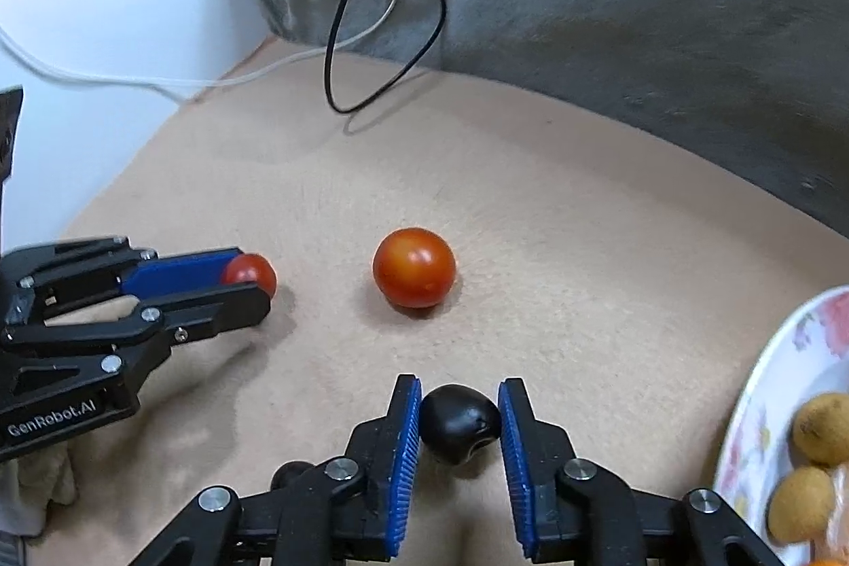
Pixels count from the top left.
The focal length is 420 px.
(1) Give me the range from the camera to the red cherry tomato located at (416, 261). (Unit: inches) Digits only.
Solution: 6.0
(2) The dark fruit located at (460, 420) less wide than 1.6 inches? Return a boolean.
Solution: True
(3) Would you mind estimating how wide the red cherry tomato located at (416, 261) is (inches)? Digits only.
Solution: 1.2
